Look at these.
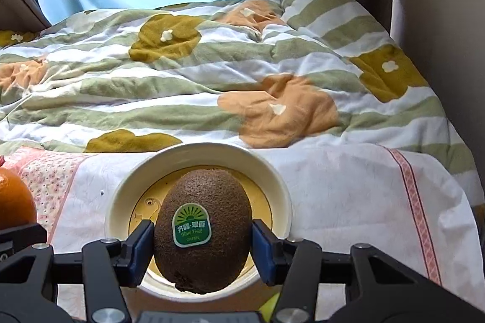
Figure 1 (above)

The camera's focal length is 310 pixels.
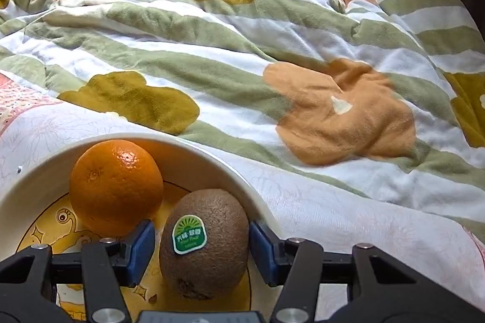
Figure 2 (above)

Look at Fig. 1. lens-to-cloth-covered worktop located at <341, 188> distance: 35 cm
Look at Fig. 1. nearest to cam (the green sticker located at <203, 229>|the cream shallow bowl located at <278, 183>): the green sticker
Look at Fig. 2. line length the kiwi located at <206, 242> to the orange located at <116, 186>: 7 cm
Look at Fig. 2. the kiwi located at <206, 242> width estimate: 4 cm
